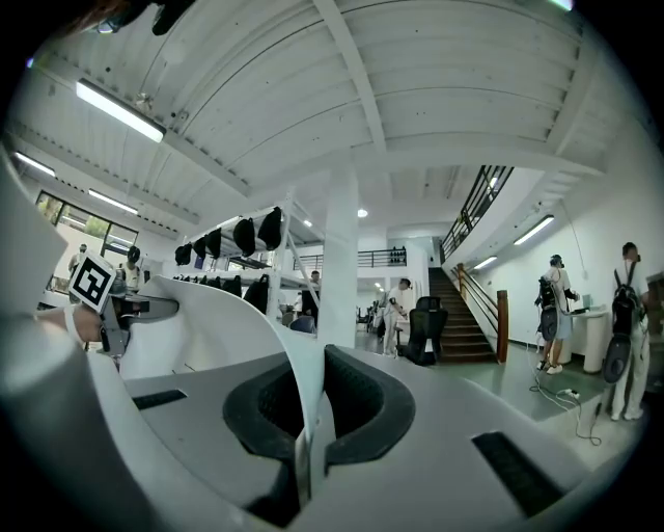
Find the depth of point (340, 341).
1: 0.25 metres
2: 1.06 metres
3: 0.51 metres
4: 2.17 metres
Answer: 2
Which is farther out, point (408, 180) or point (267, 157)?
1: point (267, 157)
2: point (408, 180)
Answer: 2
What's the z-distance of point (363, 142) from the camera?
1: 1.35 metres
2: 2.20 metres
3: 3.59 metres
4: 5.86 metres
Answer: 1
